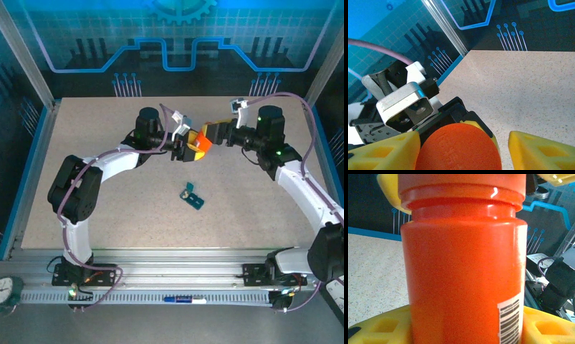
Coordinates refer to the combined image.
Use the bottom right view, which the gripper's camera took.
pixel <361, 215> depth from viewpoint: 23 inches
farther target (the orange bottle at <462, 271>, pixel <351, 205>): pixel <351, 205>
pixel <362, 321> camera range: 3 inches
z offset pixel <531, 236> from pixel <375, 204>: 5 inches
pixel <353, 305> depth value: 13 inches
